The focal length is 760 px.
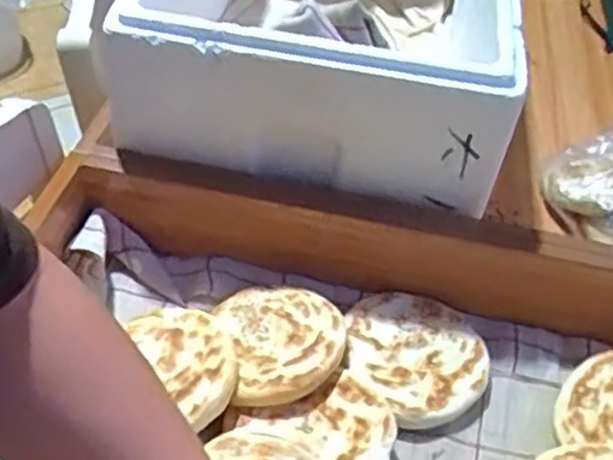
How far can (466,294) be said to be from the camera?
681 mm

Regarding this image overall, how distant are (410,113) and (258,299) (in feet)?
0.658

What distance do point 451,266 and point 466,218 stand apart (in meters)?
0.045

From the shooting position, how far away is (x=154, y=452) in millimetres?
358

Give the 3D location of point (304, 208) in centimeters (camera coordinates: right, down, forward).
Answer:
(-0.2, -1.8, 64.5)

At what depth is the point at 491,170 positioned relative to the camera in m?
0.645

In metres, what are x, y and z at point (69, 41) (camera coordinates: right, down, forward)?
(-0.224, -0.178, 0.711)

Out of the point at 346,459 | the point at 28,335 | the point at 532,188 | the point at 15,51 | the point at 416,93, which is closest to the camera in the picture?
the point at 28,335

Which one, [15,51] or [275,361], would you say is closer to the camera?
[275,361]

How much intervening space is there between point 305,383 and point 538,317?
0.238 meters

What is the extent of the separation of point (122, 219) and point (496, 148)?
0.332m

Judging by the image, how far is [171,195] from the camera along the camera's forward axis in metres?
0.660

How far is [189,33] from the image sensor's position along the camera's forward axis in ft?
1.924

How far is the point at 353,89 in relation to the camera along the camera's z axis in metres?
0.614

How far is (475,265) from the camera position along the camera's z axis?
657 mm

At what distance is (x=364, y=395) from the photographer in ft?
1.934

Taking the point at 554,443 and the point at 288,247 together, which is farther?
the point at 288,247

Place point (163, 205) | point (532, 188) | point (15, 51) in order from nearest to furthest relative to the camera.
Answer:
point (163, 205)
point (532, 188)
point (15, 51)

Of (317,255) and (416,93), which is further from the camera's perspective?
(317,255)

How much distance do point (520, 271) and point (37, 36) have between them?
6.160 feet

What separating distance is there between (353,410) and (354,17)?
30.7 centimetres

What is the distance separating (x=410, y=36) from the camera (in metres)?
1.005

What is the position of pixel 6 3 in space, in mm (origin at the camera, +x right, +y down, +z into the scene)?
(-770, -584, 1933)
